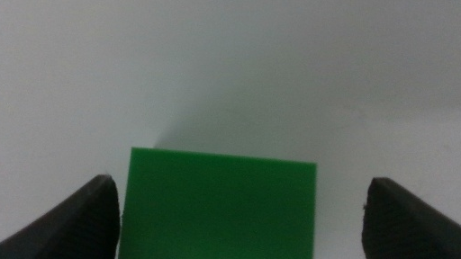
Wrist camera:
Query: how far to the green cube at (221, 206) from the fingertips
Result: 1.4 cm.
